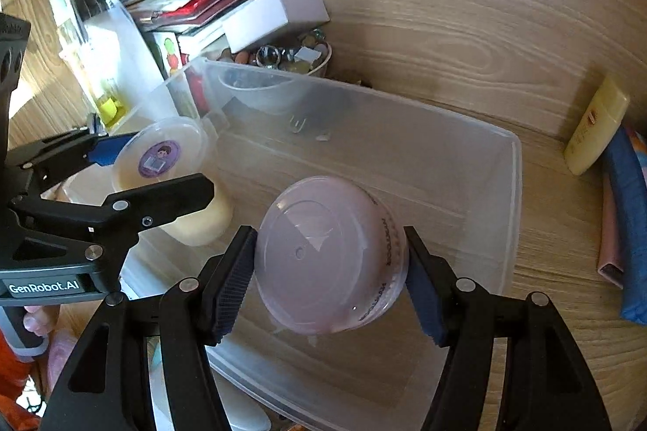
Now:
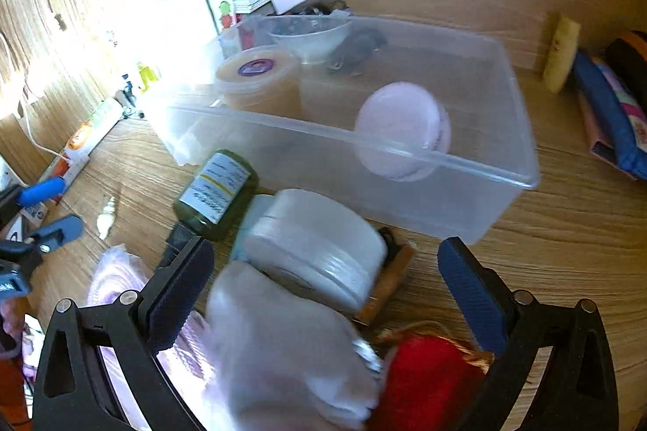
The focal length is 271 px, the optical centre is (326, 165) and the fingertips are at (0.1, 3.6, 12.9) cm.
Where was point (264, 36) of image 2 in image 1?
[214, 82]
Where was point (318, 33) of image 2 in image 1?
[270, 89]
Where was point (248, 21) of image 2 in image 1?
[194, 64]
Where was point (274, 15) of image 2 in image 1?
[227, 55]
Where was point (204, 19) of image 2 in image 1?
[144, 62]
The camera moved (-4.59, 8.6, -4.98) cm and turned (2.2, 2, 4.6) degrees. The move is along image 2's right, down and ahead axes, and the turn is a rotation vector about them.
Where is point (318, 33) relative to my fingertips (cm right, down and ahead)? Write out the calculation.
Match in image 1: (270, 89)
Lens distortion: too large to triangulate
Depth: about 25.2 cm
Right of the camera: about -0.9 cm
Down from the camera: about -13.4 cm
Offset = (right, down, depth) - fingertips = (-0.9, -13.4, 25.2) - (0.1, 3.6, 12.9) = (-1.0, -17.0, 12.3) cm
Is that point where the fingertips would close? no
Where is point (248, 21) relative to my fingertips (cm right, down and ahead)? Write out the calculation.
Match in image 1: (194, 64)
Lens distortion: too large to triangulate
Depth: about 25.3 cm
Right of the camera: about -8.4 cm
Down from the camera: about -15.5 cm
Offset = (right, down, depth) - fingertips = (-8.4, -15.5, 25.3) - (0.1, 3.6, 12.9) = (-8.5, -19.1, 12.4) cm
Is that point where the fingertips would close? no
